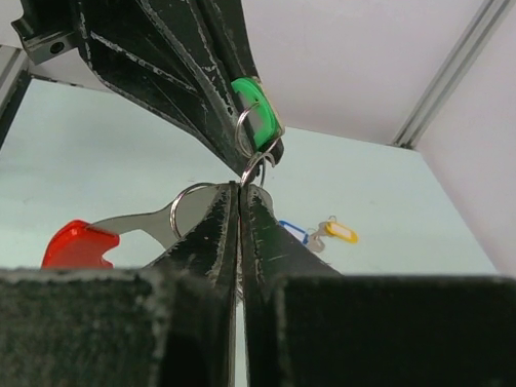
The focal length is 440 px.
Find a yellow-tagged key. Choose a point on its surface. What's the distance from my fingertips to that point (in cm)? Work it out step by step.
Where the fingertips would meet: pixel (240, 193), depth ≈ 14.9 cm
Yellow-tagged key: pixel (335, 228), depth ≈ 60.3 cm
Ahead = object depth - fingertip depth = 60.3 - 14.9 = 45.4 cm
Right of the fingertips ≈ 13.0 cm
Down from the fingertips ≈ 10.0 cm
Straight-line distance = sqrt(ahead^2 + right^2 + down^2) = sqrt(45.4^2 + 13.0^2 + 10.0^2) = 48.3 cm
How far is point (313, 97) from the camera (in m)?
0.827
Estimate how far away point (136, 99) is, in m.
0.171
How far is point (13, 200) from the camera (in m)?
0.481
